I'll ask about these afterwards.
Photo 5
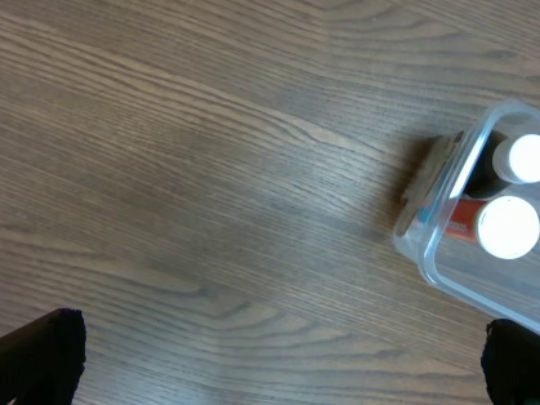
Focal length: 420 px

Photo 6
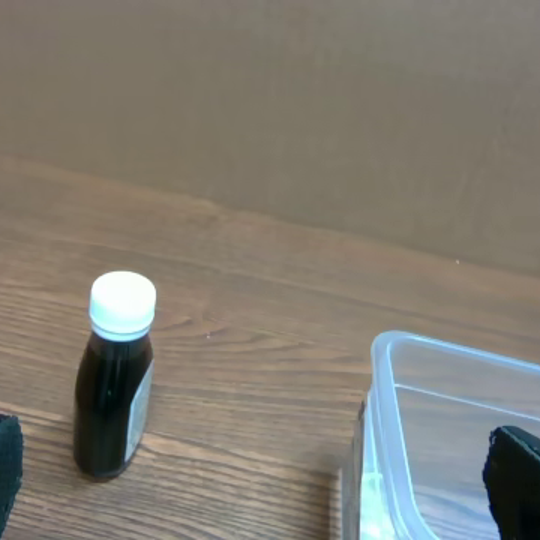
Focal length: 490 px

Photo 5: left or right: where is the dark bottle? right
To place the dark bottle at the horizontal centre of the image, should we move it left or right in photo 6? right
